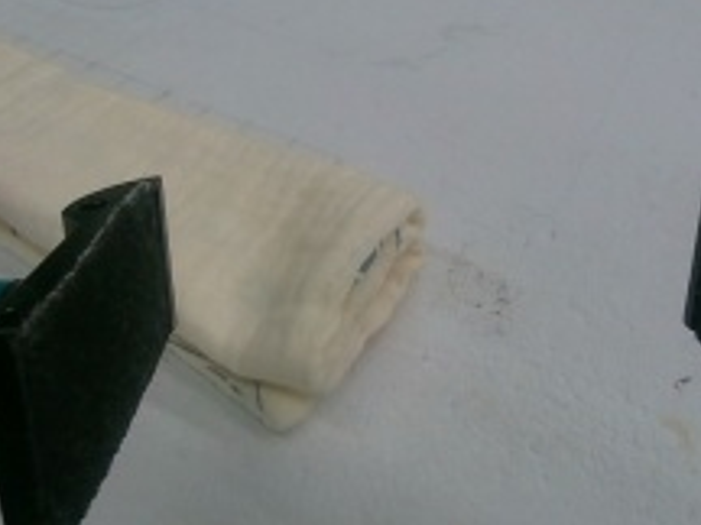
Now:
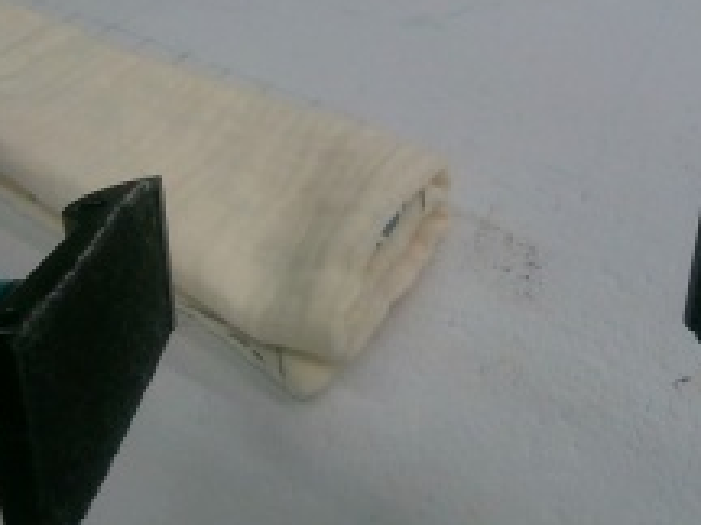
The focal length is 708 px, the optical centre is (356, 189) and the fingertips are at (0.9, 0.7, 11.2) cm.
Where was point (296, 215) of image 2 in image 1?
[276, 252]
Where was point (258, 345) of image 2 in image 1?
[237, 380]
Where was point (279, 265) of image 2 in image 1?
[260, 300]
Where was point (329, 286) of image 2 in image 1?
[308, 321]
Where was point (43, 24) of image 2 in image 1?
[28, 60]
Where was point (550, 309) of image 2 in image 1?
[519, 343]
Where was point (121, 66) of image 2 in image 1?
[105, 103]
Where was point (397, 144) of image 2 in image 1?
[374, 183]
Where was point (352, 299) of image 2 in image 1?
[330, 334]
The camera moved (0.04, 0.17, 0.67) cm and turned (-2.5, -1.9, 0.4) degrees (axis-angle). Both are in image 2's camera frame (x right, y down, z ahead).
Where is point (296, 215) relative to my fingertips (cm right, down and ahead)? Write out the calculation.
Same point in image 1: (276, 252)
Lens distortion: small
Without the rotation = (276, 252) rotated by (2.5, 1.9, -0.4) degrees = (300, 221)
Disparity in y = 221 - 215 = 6 px, too small to triangulate
Estimated depth ≈ 18.4 cm
Right of the camera = (x - centre x) × depth / focal length = (296 - 356) × 18.4 / 708 = -1.6 cm
Down from the camera = (y - centre y) × depth / focal length = (215 - 189) × 18.4 / 708 = 0.7 cm
Offset = (right, down, depth) - fingertips = (-1.6, 0.7, 18.4) - (0.9, 0.7, 11.2) = (-2.5, 0.0, 7.2) cm
Between the fingers? no
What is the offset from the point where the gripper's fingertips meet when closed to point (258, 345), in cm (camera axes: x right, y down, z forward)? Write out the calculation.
Same point in image 1: (237, 380)
Lens distortion: small
Without the rotation = (237, 380) rotated by (2.5, 1.9, -0.4) degrees = (263, 347)
Disparity in x = 263 - 258 = 5 px, too small to triangulate
Estimated depth ≈ 17.1 cm
Right of the camera = (x - centre x) × depth / focal length = (258 - 356) × 17.1 / 708 = -2.4 cm
Down from the camera = (y - centre y) × depth / focal length = (345 - 189) × 17.1 / 708 = 3.8 cm
Offset = (right, down, depth) - fingertips = (-2.4, 3.8, 17.1) - (0.9, 0.7, 11.2) = (-3.3, 3.1, 5.9) cm
Between the fingers? no
